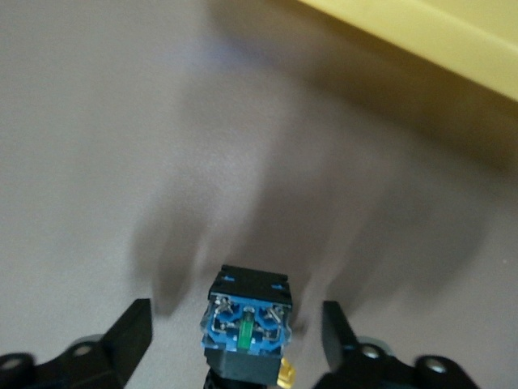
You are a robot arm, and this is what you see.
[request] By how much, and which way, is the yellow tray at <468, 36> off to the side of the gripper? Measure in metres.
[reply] right by 0.08 m
